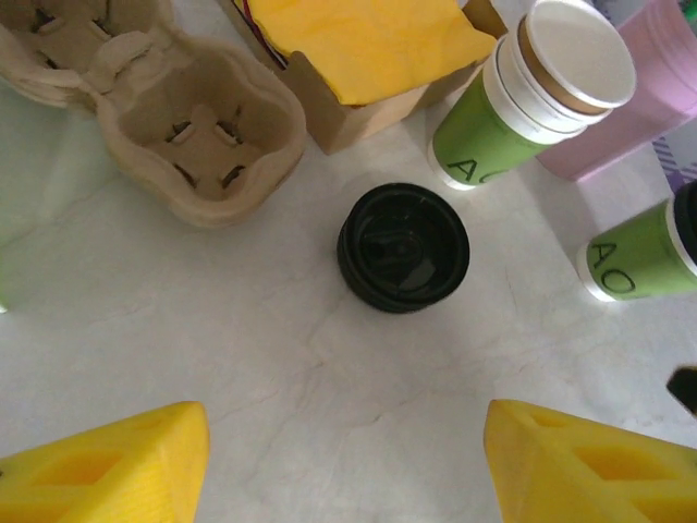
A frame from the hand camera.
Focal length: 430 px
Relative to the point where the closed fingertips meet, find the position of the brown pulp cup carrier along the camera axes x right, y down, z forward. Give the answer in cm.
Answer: (-9.8, -12.1, 19.4)
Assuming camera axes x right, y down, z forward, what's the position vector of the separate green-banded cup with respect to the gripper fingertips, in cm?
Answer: (24.3, -4.2, 25.7)
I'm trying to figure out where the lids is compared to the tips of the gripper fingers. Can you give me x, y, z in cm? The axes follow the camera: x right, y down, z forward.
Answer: (4.4, -4.7, 21.8)
